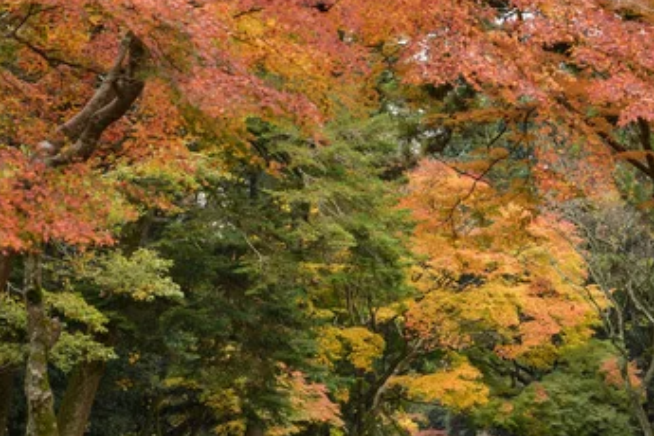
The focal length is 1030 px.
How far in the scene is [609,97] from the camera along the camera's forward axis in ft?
29.8

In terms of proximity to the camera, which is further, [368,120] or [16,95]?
[368,120]

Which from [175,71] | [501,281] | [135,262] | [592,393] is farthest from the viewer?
[592,393]

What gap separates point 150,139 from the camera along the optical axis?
36.3 ft

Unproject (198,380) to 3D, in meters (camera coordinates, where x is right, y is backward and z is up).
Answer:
(-2.08, -17.08, -2.62)

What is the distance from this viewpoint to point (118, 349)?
17.7 metres

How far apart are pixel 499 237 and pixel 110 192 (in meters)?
5.41

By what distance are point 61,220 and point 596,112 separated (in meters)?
6.56

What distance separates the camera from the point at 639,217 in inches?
822

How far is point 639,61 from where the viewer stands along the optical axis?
29.3 ft

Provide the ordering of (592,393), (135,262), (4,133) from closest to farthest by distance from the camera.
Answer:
(4,133) < (135,262) < (592,393)

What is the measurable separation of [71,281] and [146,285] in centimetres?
249

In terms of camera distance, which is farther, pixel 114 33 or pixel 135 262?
pixel 135 262

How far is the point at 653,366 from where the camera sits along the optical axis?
69.4 ft

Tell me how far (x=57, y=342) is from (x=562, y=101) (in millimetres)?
8095

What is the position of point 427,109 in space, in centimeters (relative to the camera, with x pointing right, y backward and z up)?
(135, -1377, 147)

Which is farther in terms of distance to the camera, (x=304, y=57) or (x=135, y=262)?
(x=135, y=262)

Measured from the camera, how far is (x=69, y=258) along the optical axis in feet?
48.6

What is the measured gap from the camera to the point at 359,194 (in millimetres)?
16393

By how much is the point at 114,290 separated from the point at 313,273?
355 cm

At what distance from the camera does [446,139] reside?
15315 mm

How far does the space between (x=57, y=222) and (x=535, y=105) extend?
5.47 meters

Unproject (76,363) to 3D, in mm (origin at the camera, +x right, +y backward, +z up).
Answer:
(-3949, -16749, -2285)
